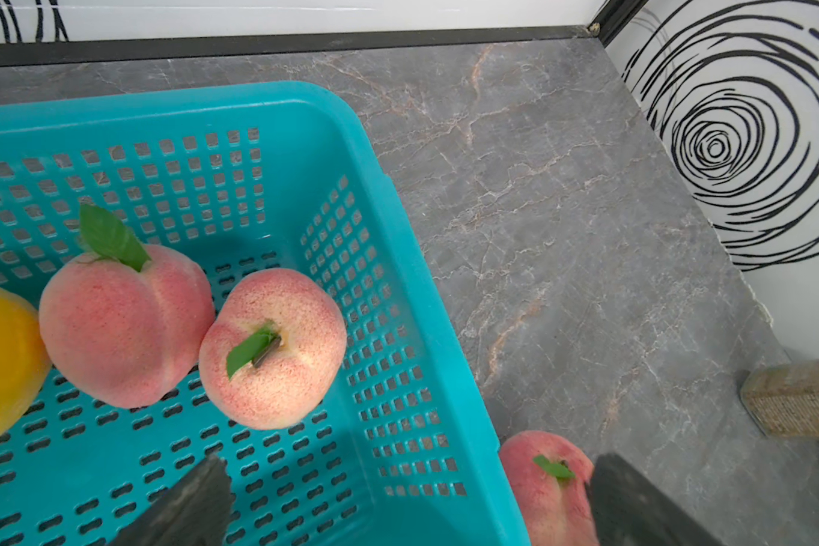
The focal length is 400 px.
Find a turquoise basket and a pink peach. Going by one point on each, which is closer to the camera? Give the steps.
Turquoise basket: at (241, 176), depth ≈ 23.8 cm
Pink peach: at (125, 324), depth ≈ 17.7 cm
Depths: 17.7 < 23.8
Answer: pink peach
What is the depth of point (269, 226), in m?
0.280
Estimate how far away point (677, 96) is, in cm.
53.0
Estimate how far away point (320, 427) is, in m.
0.255
